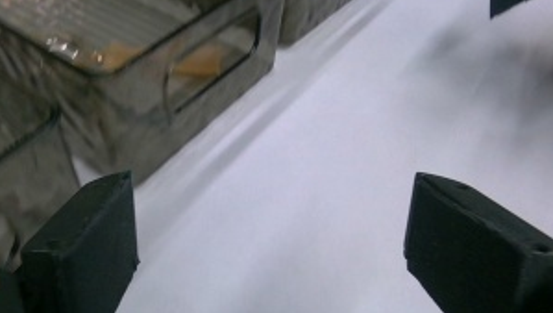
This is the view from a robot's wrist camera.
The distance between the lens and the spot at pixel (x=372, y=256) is 8.1 in.
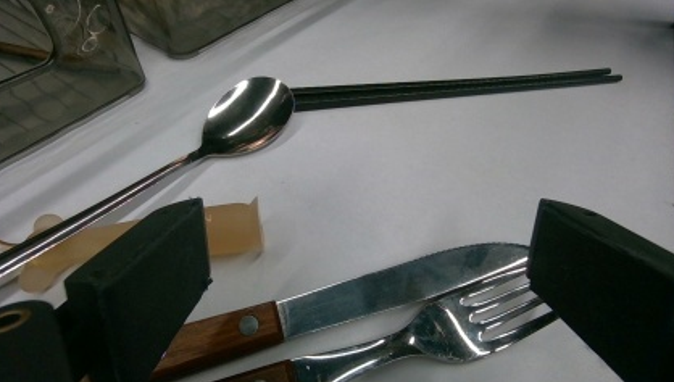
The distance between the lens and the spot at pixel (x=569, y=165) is 7.2 in.
